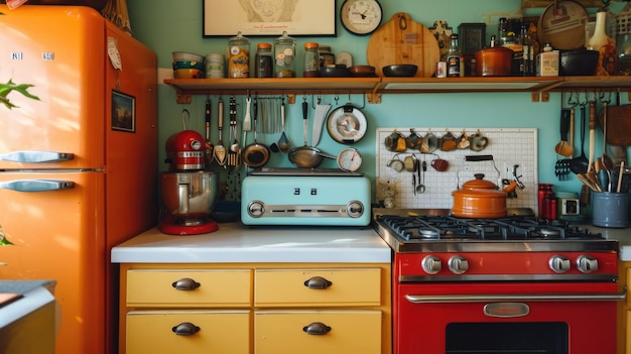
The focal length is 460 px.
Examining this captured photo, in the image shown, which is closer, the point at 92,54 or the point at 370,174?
the point at 92,54

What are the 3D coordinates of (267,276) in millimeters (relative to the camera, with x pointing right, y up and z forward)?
(-178, -371, 1720)

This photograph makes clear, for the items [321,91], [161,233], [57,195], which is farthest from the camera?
[321,91]

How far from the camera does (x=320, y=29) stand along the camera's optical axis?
2424mm

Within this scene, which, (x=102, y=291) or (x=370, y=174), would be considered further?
(x=370, y=174)

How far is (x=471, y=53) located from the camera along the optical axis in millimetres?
2387

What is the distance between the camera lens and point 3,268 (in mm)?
1626

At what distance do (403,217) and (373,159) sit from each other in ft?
1.20

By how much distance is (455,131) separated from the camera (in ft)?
7.98

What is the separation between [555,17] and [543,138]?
62 cm

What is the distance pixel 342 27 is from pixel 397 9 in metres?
0.31

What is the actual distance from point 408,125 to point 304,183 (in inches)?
27.5

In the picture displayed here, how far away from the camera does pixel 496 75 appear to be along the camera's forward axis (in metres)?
2.17

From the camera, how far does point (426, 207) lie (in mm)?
2430

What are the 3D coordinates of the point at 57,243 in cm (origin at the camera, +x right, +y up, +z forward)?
(-91, -24, 164)

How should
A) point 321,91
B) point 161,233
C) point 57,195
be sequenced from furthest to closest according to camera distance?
point 321,91
point 161,233
point 57,195

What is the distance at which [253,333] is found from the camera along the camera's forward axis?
1719mm

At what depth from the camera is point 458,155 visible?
2.43 m

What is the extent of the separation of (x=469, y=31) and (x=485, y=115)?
1.44 feet

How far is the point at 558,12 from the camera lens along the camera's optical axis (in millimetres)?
2395

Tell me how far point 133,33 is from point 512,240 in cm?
208

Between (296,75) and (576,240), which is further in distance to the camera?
(296,75)

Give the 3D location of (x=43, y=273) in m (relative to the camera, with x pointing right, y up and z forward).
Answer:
(-0.96, -0.34, 1.64)
